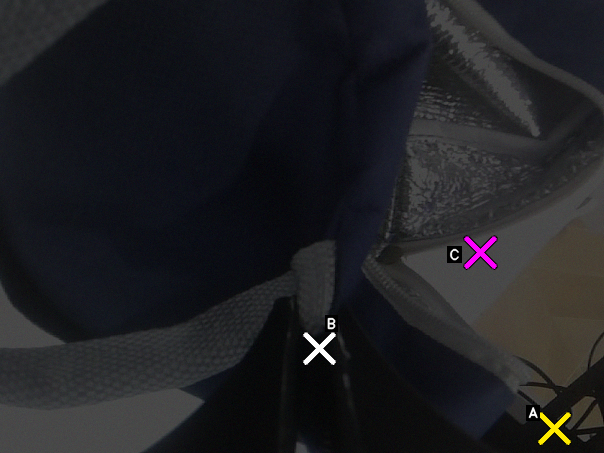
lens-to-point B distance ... 4 inches
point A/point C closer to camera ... point C
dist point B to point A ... 24 inches
